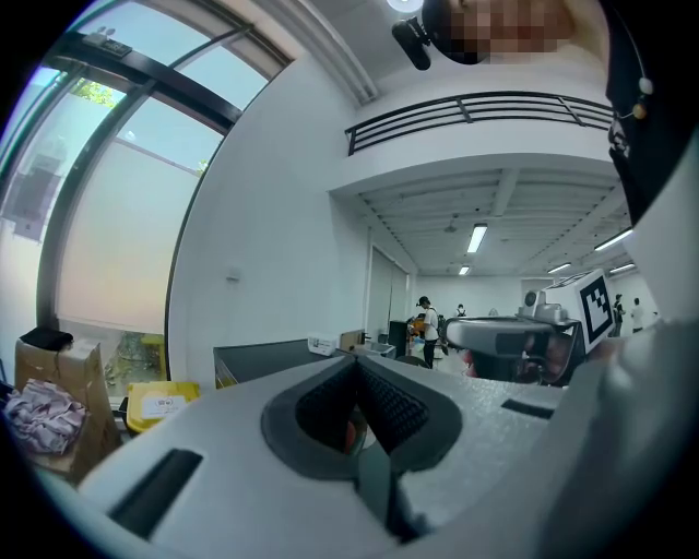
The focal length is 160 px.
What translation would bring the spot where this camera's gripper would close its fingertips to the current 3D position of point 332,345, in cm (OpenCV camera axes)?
(-9.6, 27.7, 64.6)

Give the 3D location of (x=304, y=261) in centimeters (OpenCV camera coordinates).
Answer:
(-42.9, -14.4, 147.8)

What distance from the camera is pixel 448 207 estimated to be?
203.8 cm

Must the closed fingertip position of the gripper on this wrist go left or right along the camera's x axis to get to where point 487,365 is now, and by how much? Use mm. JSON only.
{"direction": "right", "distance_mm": 123}

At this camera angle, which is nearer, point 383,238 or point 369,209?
point 369,209

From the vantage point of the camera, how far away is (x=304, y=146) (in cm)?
137.6

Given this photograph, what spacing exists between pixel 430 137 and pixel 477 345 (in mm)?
1896

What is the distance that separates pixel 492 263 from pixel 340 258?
4.538 m

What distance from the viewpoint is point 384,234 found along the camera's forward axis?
2978mm

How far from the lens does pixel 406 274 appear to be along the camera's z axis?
15.948 feet

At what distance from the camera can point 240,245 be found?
39.04 inches

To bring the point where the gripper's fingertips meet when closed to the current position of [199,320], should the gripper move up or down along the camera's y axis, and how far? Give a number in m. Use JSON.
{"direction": "down", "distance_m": 0.206}

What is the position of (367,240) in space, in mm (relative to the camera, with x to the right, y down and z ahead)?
(260, -571, 2533)

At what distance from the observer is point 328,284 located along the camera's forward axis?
5.796 ft

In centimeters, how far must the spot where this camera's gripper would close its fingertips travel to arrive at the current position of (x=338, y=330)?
190.9

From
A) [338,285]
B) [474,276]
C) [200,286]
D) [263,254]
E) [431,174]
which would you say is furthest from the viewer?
[474,276]

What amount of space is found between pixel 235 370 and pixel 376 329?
2939mm

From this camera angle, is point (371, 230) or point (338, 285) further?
point (371, 230)

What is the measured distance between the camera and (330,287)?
5.893 feet

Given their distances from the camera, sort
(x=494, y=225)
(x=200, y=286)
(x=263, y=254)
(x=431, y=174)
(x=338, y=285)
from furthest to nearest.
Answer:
(x=494, y=225) > (x=338, y=285) > (x=431, y=174) > (x=263, y=254) > (x=200, y=286)

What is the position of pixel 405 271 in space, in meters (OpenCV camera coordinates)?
(1.585, -0.168, 4.623)

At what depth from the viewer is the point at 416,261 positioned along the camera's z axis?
470.8 cm

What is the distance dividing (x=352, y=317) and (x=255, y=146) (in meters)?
2.105

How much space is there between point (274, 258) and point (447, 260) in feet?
14.431

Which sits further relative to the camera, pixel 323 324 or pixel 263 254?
pixel 323 324

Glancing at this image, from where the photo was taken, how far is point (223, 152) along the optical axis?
2.587ft

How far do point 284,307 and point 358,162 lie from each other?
1675mm
